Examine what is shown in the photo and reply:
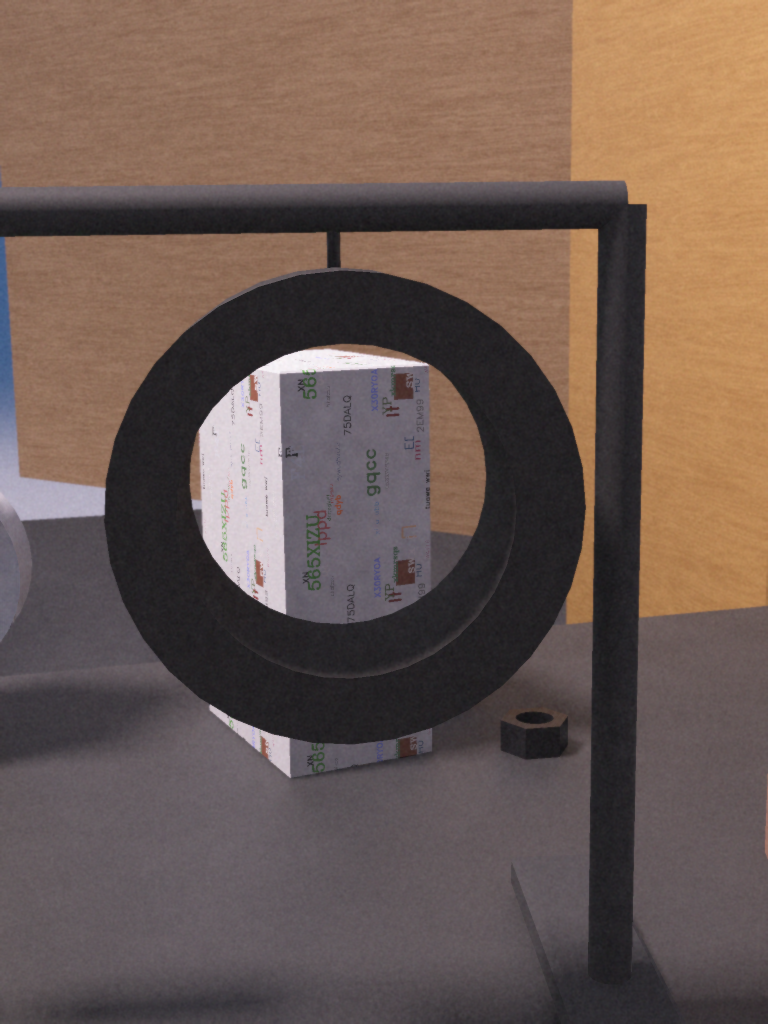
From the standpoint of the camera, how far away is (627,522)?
366 millimetres

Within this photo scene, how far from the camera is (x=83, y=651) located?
3.348 metres

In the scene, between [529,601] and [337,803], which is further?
[337,803]

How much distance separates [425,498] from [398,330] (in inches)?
10.75

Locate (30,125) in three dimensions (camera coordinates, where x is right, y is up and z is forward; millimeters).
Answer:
(-1383, 1513, 5565)

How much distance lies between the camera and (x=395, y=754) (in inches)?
23.40

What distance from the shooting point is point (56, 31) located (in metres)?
5.397

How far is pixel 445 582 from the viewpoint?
1.204ft

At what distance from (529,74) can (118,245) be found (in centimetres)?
186.2

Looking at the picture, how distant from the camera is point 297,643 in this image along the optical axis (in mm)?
346

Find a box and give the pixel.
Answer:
(322, 508)

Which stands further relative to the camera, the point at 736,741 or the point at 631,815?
the point at 736,741

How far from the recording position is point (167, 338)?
529.9 cm

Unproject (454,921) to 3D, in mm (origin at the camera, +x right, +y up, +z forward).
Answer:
(22, -130, 452)

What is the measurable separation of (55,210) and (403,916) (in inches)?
9.74

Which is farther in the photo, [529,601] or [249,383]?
[249,383]

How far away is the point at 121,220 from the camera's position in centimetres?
34.4

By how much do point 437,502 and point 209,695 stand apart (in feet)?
14.302
